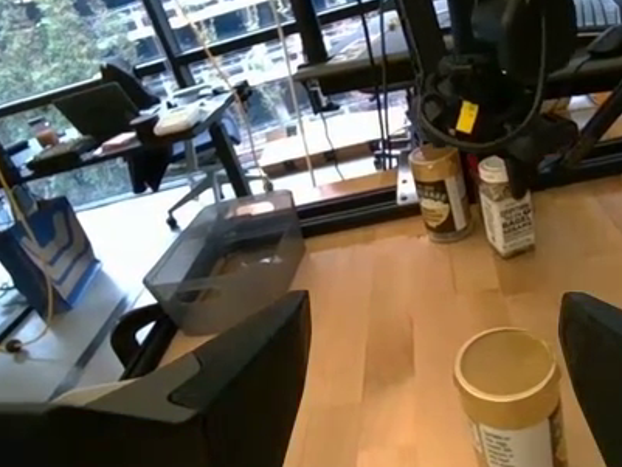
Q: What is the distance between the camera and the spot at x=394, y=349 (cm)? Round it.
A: Roughly 47cm
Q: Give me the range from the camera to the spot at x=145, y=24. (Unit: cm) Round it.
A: Roughly 341cm
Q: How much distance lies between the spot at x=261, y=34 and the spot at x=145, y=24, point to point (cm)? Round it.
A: Roughly 77cm
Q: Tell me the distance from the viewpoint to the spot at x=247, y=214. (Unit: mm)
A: Roughly 739mm
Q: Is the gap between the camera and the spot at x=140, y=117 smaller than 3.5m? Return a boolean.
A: True
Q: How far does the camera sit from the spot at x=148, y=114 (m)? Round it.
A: Roughly 2.19m
